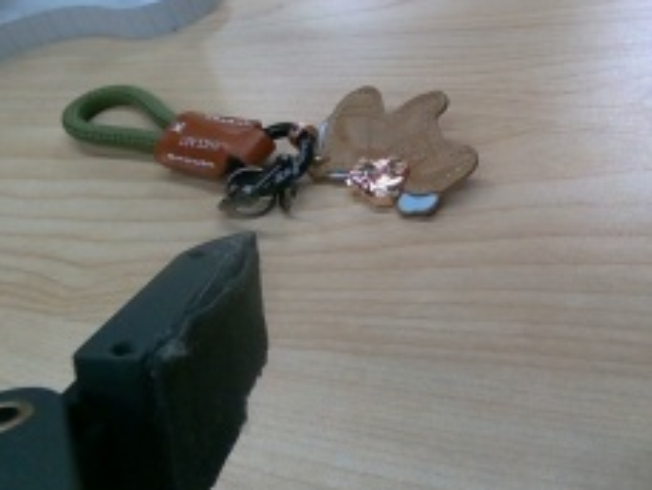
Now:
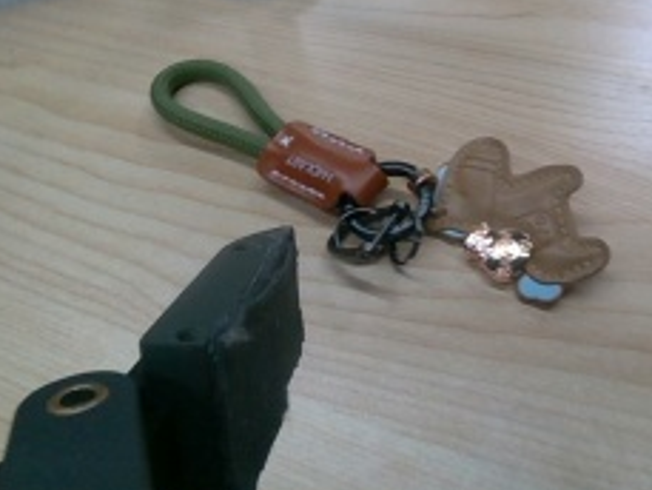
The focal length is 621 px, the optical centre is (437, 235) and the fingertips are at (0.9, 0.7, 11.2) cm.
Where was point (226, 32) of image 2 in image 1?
[138, 66]
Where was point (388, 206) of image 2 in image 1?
[273, 162]
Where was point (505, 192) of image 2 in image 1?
[381, 129]
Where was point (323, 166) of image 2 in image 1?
[211, 140]
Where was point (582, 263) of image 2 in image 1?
[453, 170]
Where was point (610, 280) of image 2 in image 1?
[489, 186]
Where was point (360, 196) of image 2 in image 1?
[247, 158]
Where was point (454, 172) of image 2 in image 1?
[334, 124]
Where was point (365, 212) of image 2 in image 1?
[252, 170]
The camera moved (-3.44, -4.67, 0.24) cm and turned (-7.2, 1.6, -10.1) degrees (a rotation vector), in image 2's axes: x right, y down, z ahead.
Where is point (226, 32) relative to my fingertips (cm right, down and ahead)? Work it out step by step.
Match in image 1: (138, 66)
Lens distortion: small
Corrected for the turn = (138, 66) rotated by (7.2, -1.6, 10.1) degrees = (145, -80)
Disparity in y = -80 − 32 = -112 px
Pixels from centre = -80 − 235 = -315 px
Depth = (focal length × move down − pixels from centre × move ahead) ÷ disparity = (621 × (-4.67) − (-315) × 0.24) ÷ (-112) = (-2900.07 − (-75.6)) ÷ (-112) = -2824.47 ÷ (-112) = 25.2 cm
Right of the camera = (x − centre x) × depth ÷ focal length = (226 − 437) × 25.2 ÷ 621 = -8.6 cm
Down from the camera = (y − centre y) × depth ÷ focal length = (32 − 235) × 25.2 ÷ 621 = -8.2 cm
Offset = (right, down, depth) − fingertips = (-8.6, -8.2, 25.2) − (0.9, 0.7, 11.2) = (-9.5, -8.9, 14.0) cm
Between the fingers? no
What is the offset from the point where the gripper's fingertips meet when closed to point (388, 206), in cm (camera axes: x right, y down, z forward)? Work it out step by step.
Match in image 1: (273, 162)
Lens distortion: small
Corrected for the turn = (273, 162) rotated by (7.2, -1.6, 10.1) degrees = (273, 50)
Disparity in y = 50 − 206 = -156 px
Pixels from centre = 50 − 235 = -185 px
Depth = (focal length × move down − pixels from centre × move ahead) ÷ disparity = (621 × (-4.67) − (-185) × 0.24) ÷ (-156) = (-2900.07 − (-44.4)) ÷ (-156) = -2855.67 ÷ (-156) = 18.3 cm
Right of the camera = (x − centre x) × depth ÷ focal length = (388 − 437) × 18.3 ÷ 621 = -1.4 cm
Down from the camera = (y − centre y) × depth ÷ focal length = (206 − 235) × 18.3 ÷ 621 = -0.9 cm
Offset = (right, down, depth) − fingertips = (-1.4, -0.9, 18.3) − (0.9, 0.7, 11.2) = (-2.3, -1.6, 7.1) cm
Between the fingers? no
